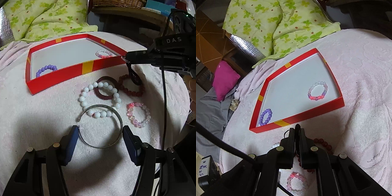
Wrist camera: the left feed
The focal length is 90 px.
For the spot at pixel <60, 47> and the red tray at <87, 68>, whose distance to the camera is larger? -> the spot at pixel <60, 47>
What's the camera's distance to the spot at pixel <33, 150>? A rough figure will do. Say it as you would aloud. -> two inches
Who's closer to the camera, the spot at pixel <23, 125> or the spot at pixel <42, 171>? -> the spot at pixel <42, 171>
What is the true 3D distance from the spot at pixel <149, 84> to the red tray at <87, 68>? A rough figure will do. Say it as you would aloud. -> six inches
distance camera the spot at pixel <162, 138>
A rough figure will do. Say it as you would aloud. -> five inches
